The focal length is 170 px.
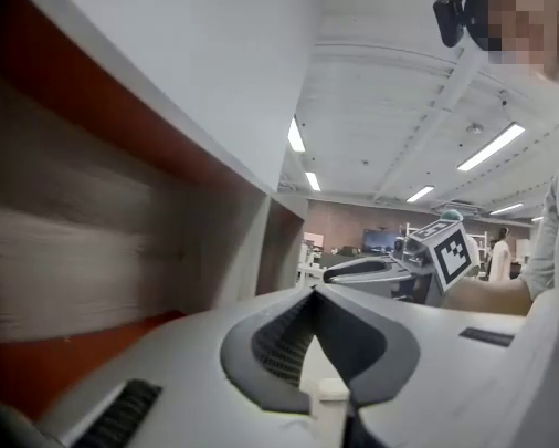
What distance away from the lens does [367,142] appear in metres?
2.65

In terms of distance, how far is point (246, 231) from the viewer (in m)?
0.19

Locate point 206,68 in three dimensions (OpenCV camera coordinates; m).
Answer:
(-0.132, -0.252, 0.202)

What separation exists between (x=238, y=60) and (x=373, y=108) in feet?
7.92

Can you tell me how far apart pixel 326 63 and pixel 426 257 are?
2085mm

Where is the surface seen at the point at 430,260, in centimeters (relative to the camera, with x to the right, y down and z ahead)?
(17.8, 4.9, 15.2)

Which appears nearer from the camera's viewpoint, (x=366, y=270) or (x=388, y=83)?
(x=366, y=270)

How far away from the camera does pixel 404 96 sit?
1350 mm

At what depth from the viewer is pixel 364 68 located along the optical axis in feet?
3.85

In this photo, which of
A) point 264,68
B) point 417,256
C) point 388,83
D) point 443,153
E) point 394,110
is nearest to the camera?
point 417,256

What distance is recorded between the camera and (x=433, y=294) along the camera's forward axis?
0.481ft

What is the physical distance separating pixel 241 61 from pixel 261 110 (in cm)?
13.8

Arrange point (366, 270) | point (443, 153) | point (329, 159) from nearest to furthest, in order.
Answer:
1. point (366, 270)
2. point (443, 153)
3. point (329, 159)

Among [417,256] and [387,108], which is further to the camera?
[387,108]

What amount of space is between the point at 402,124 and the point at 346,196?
3464 millimetres

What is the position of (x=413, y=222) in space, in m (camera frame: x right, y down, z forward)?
(4.245, 0.047, 4.319)

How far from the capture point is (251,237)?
18.8cm

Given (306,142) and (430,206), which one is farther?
(430,206)

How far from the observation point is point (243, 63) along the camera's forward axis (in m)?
0.27

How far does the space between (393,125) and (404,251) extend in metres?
2.84

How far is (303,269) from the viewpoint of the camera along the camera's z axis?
2.36 metres

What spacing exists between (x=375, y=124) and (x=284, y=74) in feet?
8.05

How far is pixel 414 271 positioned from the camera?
0.17 meters
